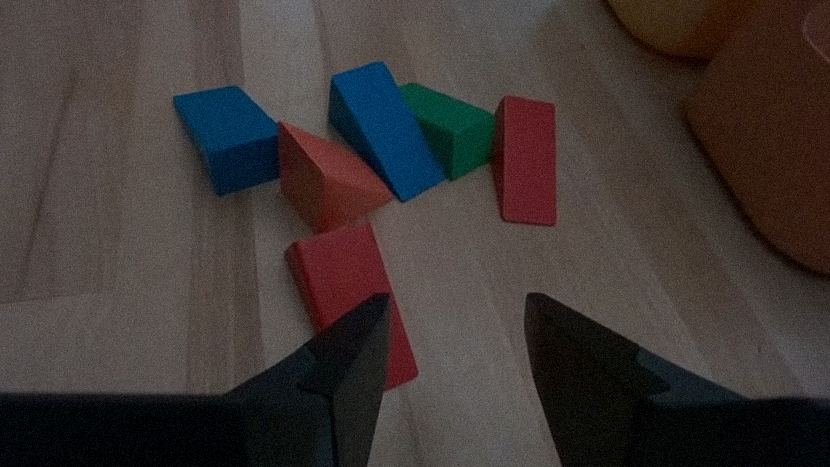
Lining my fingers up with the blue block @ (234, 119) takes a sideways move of 9 cm to the left.
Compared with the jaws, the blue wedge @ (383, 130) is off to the left.
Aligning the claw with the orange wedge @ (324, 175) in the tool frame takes 4 cm to the left and 2 cm up.
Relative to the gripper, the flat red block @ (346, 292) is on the left.
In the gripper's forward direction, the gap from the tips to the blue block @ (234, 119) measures 8 cm.
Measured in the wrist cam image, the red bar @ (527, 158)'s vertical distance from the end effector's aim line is 2 cm up.
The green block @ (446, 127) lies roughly 11 cm from the fingertips.
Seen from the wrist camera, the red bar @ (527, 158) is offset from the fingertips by 4 cm to the right.
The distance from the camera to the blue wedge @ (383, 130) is 19 cm.
